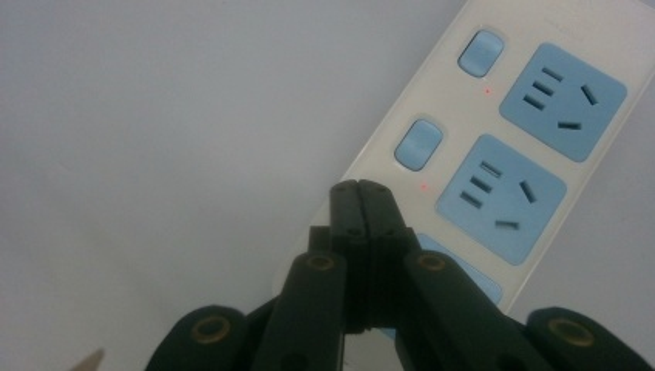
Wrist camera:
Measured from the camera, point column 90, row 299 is 14.6 cm away.
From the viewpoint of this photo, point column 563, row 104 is 12.0 cm away.
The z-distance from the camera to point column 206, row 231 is 14.8 cm.
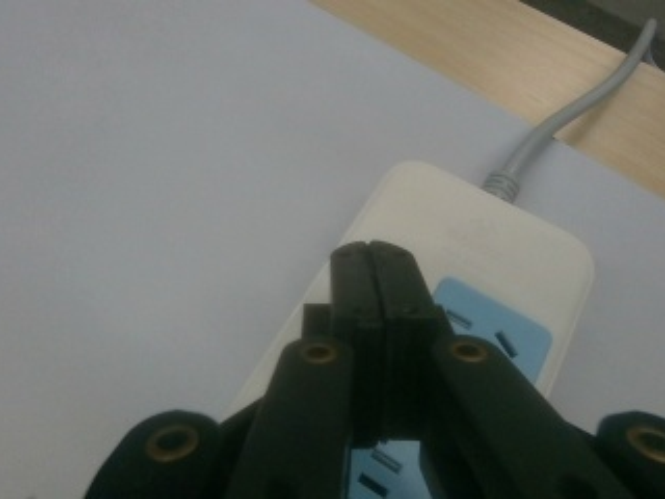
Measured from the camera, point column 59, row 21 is 20.9 cm away.
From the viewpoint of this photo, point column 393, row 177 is 15.1 cm away.
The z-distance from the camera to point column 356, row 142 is 19.1 cm.
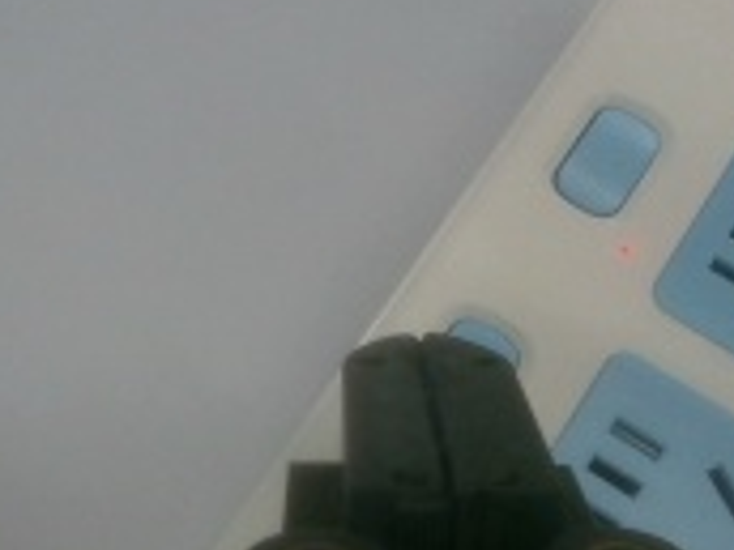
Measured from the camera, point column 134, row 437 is 16.1 cm away.
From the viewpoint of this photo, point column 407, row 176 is 17.9 cm away.
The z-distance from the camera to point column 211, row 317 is 16.9 cm.
